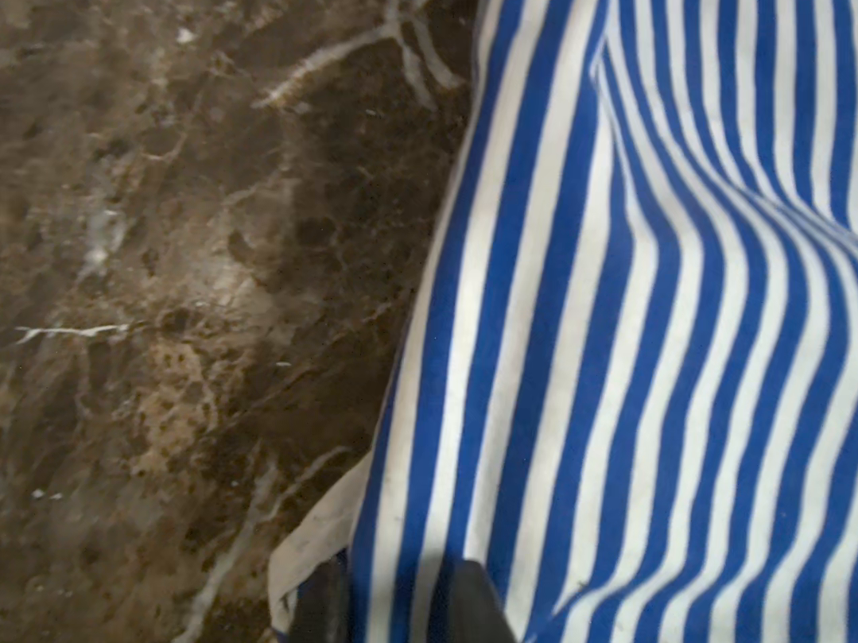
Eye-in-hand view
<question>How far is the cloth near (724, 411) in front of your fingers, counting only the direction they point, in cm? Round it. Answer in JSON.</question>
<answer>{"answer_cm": 3}</answer>
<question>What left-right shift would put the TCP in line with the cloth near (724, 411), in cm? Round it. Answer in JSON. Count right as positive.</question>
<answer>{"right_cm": 7}</answer>
